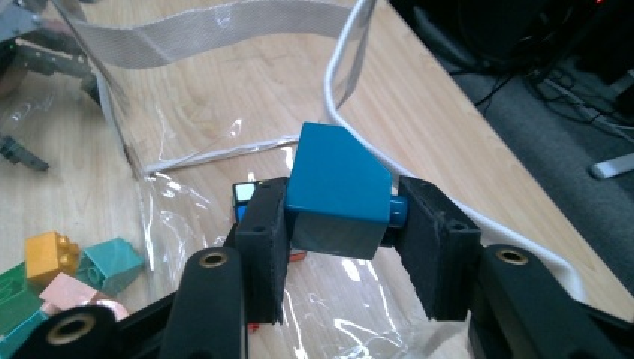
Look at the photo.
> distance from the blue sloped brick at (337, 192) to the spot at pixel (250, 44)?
397 millimeters
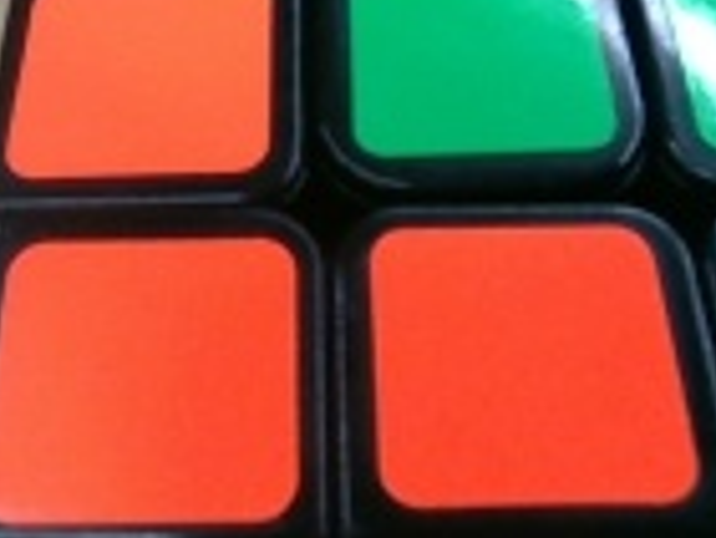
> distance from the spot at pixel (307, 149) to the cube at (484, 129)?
12 millimeters
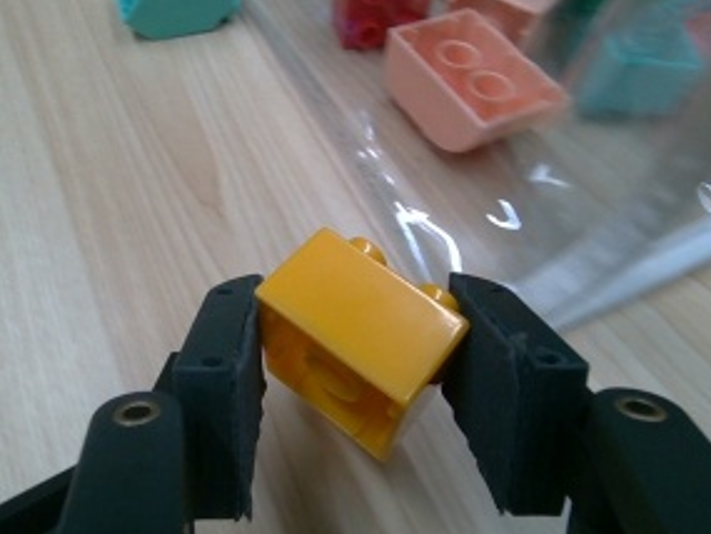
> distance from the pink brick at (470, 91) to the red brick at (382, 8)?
52 millimeters
